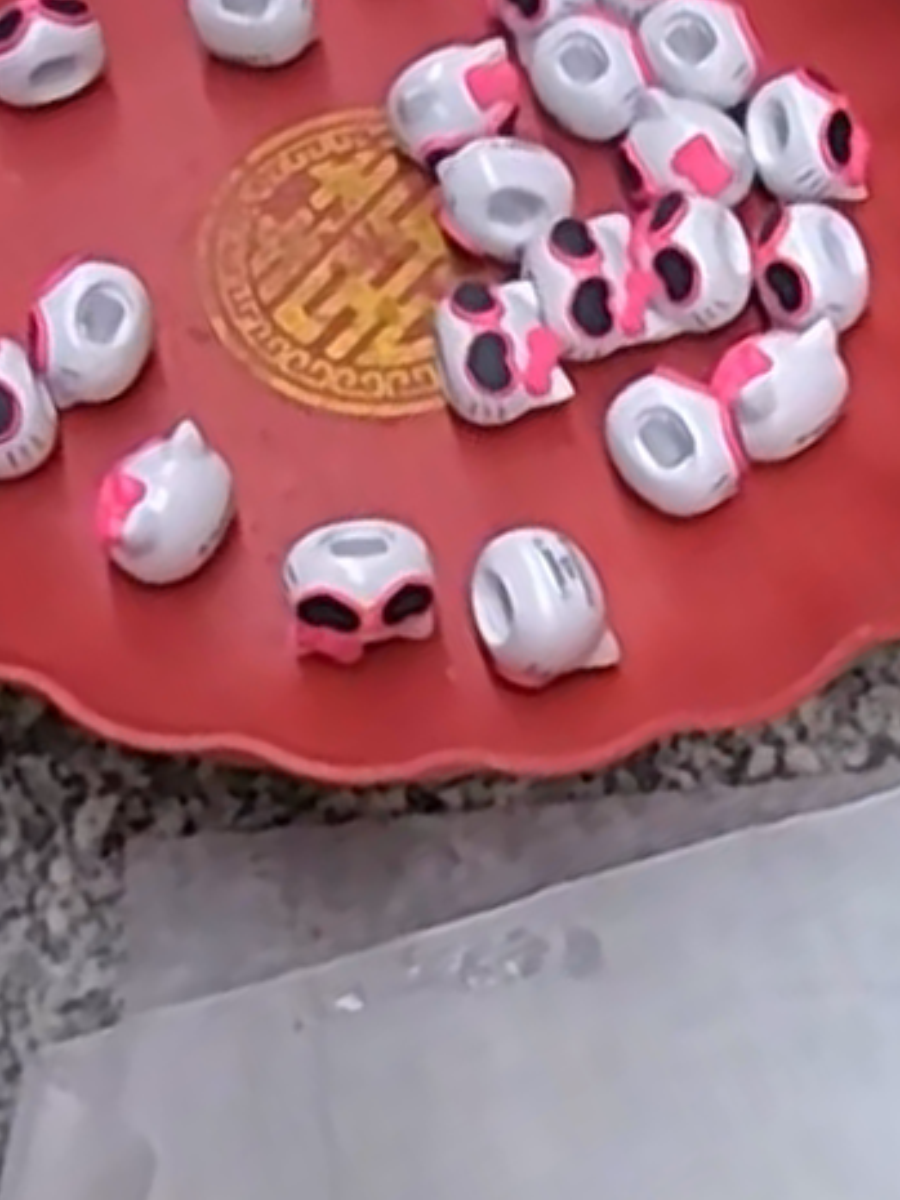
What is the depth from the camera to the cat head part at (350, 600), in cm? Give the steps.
Opposite edges: (284, 590), (436, 590)
Real size across the view ≈ 2.6 cm
Size in pixels = 436 − 284 = 152 px
Focal length ≈ 1880 px
Depth = focal length × real size / size in pixels = 1880 × 2.6 / 152 = 32.2 cm
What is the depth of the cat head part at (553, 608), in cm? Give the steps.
Opposite edges: (516, 528), (559, 681)
Real size across the view ≈ 2.7 cm
Size in pixels = √((559 − 516)² + (681 − 528)²) = 159 px
Depth = focal length × real size / size in pixels = 1880 × 2.7 / 159 = 31.9 cm
